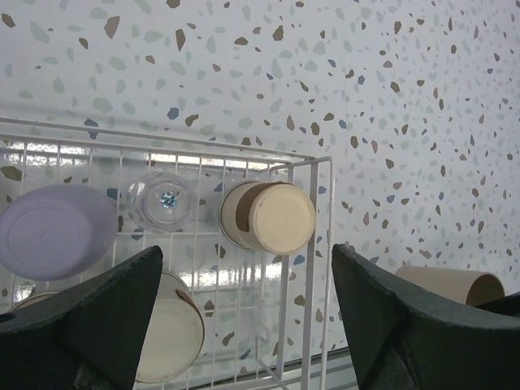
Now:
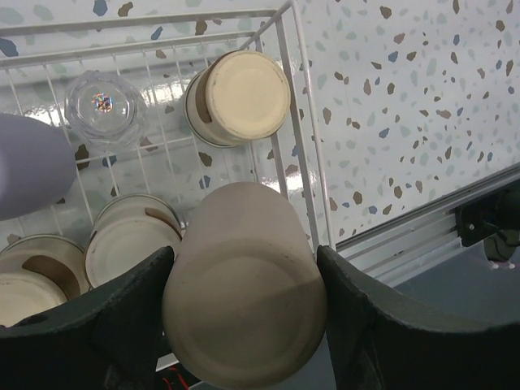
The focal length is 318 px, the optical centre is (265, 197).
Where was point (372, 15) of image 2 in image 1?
[379, 164]
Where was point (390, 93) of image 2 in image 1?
[384, 227]
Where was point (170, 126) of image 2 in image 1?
[199, 216]
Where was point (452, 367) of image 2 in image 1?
on the gripper
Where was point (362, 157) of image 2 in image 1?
hidden
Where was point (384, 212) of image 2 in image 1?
hidden
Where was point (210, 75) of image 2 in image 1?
[257, 196]
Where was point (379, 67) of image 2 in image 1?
[378, 204]
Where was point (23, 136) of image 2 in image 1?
[103, 214]
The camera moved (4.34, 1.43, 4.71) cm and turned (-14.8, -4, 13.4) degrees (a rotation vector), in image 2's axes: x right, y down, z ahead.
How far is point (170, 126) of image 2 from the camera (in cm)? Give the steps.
Match in image 1: (199, 216)
Lens distortion: small
Without the rotation = (199, 216) rotated by (14.8, 4, -13.4) degrees = (218, 146)
Disparity in x = 218 − 170 = 48 px
Pixels from centre = 218 − 265 = -47 px
Depth = (focal length × move right − pixels from centre × move ahead) ÷ disparity = (318 × 4.34 − (-47) × 4.71) ÷ 48 = (1380.12 − (-221.37)) ÷ 48 = 1601.49 ÷ 48 = 33.4 cm
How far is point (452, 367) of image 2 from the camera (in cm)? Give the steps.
Match in image 1: it moves with the camera, so can't triangulate
Depth ≈ 4.9 cm
